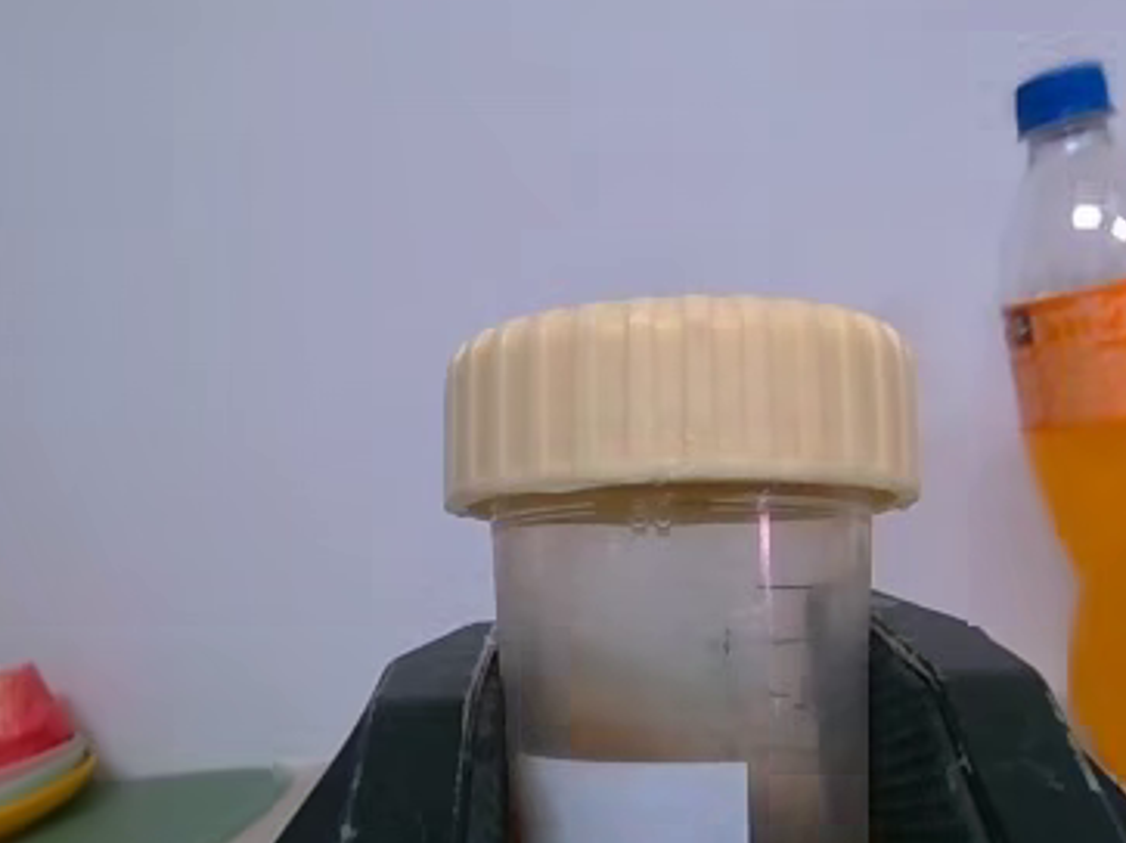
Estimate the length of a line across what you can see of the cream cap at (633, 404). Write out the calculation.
True size ≈ 3.2 cm
Edge pixels: (449, 409), (914, 398)
Size in pixels = √((914 − 449)² + (409 − 398)²) = 465 px
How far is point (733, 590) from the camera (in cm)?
7.8
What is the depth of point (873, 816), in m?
0.085
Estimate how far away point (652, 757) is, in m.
0.077
